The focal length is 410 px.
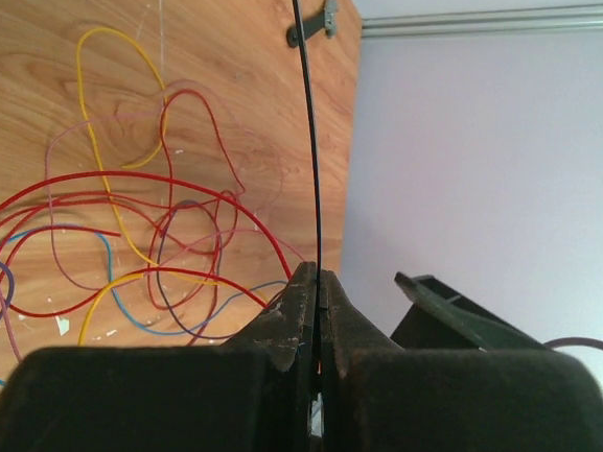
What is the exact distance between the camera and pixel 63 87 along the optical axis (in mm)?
247

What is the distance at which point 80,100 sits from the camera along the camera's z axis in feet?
0.847

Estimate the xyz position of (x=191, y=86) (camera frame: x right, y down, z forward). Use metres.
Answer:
(-0.095, -0.121, 0.356)

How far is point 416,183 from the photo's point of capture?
0.837 metres

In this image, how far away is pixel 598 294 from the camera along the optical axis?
71.6 centimetres

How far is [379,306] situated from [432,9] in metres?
0.611

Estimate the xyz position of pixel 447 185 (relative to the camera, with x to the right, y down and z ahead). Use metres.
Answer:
(0.297, -0.082, 0.815)

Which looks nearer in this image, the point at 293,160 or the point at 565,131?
the point at 293,160

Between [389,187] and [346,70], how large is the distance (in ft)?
0.829

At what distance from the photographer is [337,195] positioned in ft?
2.558

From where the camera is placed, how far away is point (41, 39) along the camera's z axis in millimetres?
232

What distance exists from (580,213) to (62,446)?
0.880 meters

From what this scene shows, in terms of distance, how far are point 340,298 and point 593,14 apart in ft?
2.947

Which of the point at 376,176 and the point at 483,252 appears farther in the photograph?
the point at 376,176

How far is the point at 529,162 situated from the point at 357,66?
0.386 metres

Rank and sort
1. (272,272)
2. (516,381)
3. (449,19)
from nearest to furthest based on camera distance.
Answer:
(516,381) → (272,272) → (449,19)

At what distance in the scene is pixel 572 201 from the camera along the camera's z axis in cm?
73.4

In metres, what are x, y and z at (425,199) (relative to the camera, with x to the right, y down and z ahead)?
(0.256, -0.054, 0.829)

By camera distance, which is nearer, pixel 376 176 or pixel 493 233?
pixel 493 233

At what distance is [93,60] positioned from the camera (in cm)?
26.4

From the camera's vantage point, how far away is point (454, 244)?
80.8 cm

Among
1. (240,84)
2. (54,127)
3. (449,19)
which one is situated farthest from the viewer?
(449,19)

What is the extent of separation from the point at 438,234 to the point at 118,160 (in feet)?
2.199
